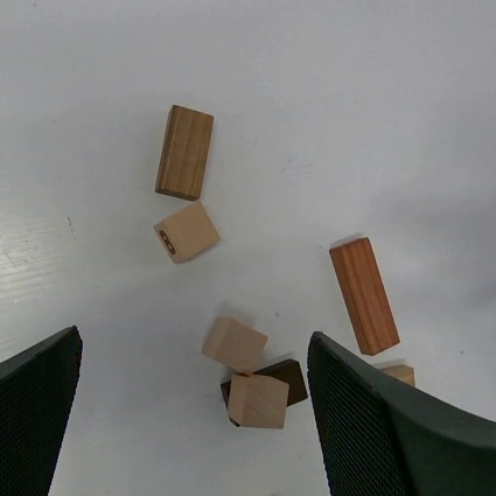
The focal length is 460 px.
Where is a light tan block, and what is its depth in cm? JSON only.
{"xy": [236, 344], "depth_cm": 30.4}
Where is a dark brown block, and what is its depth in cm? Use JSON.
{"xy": [181, 172], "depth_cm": 31.0}
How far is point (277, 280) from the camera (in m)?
0.35
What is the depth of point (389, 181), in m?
0.38
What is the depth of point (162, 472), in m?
0.32
